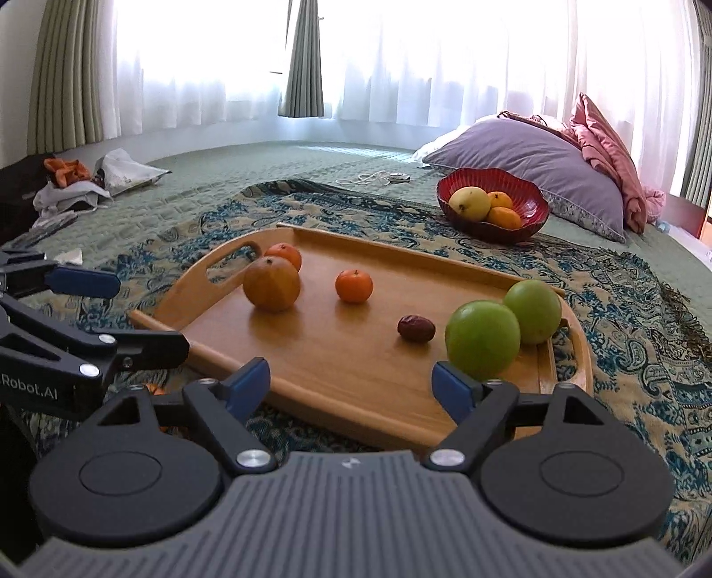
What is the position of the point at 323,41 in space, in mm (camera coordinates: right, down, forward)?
(-164, -1346, 1479)

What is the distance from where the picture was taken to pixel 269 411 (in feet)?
0.670

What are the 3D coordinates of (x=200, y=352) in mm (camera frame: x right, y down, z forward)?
(-108, 48, 215)

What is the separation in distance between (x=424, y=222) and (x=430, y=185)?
375mm

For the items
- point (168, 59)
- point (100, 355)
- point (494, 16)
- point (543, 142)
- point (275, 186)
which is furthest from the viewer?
point (494, 16)

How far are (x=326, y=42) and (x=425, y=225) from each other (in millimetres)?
1585

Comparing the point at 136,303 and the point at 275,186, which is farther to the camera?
the point at 275,186

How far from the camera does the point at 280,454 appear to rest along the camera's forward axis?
0.176 meters

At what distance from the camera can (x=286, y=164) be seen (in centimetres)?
103.4

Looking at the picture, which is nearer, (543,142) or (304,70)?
(543,142)

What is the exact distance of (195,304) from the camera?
0.280 meters

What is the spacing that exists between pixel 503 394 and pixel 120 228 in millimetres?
631

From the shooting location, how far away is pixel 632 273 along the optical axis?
1.477 ft

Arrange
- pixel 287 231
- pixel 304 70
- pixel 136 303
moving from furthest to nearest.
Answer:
pixel 304 70 → pixel 287 231 → pixel 136 303

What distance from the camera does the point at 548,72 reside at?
3.688 ft

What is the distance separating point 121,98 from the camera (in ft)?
2.621

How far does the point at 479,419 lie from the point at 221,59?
1633mm

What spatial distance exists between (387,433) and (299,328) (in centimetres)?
13.2

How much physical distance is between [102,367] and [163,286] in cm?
23.6

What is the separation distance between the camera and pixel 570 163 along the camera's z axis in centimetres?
76.1

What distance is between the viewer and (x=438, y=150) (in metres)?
1.009

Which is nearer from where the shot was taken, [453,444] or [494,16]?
[453,444]

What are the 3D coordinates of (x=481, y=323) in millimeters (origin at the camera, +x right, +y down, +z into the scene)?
(88, 27, 214)
